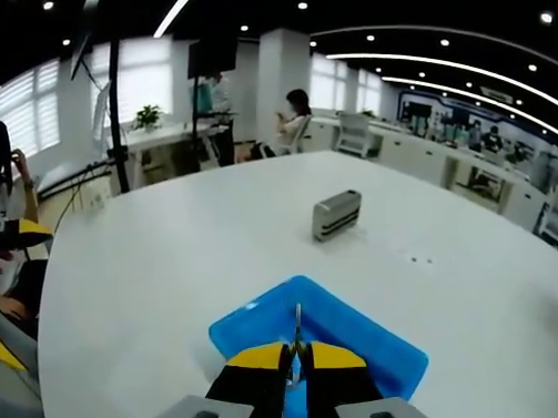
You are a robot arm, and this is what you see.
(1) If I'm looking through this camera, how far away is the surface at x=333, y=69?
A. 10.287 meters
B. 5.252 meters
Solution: B. 5.252 meters
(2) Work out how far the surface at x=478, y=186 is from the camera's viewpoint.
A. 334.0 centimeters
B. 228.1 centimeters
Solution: A. 334.0 centimeters
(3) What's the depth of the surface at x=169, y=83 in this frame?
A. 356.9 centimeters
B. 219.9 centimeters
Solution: A. 356.9 centimeters
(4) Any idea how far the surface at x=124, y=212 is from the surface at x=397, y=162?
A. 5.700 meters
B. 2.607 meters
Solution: B. 2.607 meters
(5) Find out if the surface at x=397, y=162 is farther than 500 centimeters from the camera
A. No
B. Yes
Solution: A. No
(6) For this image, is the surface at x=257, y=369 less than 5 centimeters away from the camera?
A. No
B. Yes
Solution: A. No
